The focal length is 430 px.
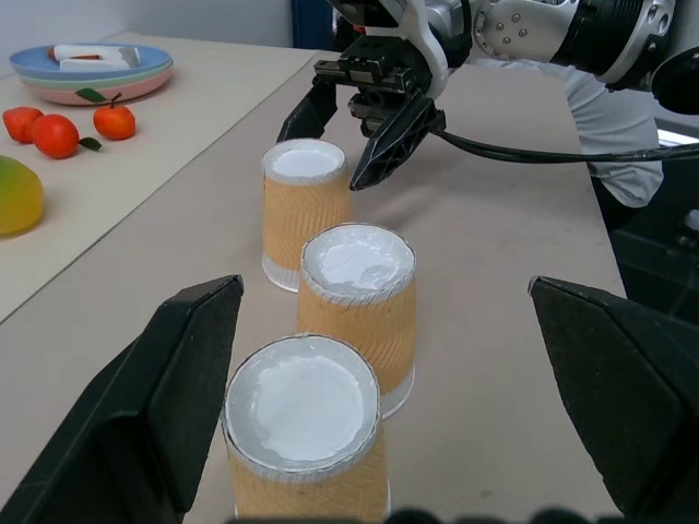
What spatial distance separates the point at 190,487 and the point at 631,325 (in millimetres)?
79

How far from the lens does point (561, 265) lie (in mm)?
318

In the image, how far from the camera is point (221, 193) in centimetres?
39.7

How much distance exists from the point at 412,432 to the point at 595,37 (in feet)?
0.940

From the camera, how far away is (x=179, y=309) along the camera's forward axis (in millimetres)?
76

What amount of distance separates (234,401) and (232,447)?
0.015 metres

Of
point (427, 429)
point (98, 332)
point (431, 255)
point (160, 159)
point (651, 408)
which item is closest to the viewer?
point (651, 408)

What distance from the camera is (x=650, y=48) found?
288 mm

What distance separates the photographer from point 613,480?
72 millimetres

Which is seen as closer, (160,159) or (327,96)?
(327,96)

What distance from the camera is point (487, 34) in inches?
12.45

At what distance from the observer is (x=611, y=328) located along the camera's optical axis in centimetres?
7.4

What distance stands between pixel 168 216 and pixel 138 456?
1.109 feet

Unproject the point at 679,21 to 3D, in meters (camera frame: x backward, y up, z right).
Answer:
(-0.279, 0.159, 0.215)

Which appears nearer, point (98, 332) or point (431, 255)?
point (98, 332)

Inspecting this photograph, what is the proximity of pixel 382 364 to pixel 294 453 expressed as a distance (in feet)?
0.273

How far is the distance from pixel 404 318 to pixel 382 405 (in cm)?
5.4

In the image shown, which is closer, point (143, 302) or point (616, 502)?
point (616, 502)

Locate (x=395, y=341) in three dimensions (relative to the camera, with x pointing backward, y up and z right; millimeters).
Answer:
(-201, -36, 22)

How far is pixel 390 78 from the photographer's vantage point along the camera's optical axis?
0.273m

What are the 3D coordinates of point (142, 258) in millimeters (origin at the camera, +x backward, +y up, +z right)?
(-327, 5, -157)

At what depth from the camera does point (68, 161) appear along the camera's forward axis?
17.48 inches

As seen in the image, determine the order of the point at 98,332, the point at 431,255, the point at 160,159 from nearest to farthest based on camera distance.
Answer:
1. the point at 98,332
2. the point at 431,255
3. the point at 160,159
